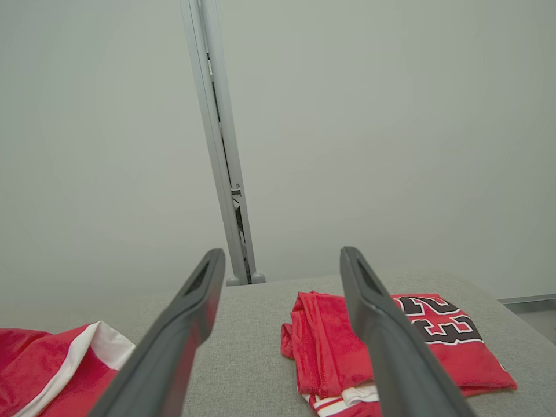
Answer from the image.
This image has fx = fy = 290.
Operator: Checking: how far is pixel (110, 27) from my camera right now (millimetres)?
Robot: 630
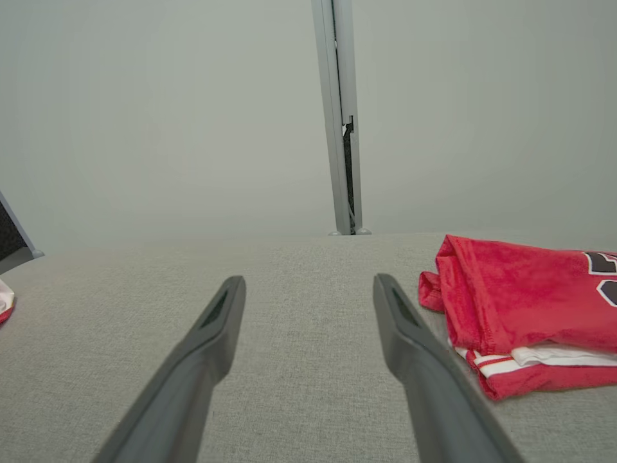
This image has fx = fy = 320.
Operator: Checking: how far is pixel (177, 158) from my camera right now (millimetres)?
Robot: 772
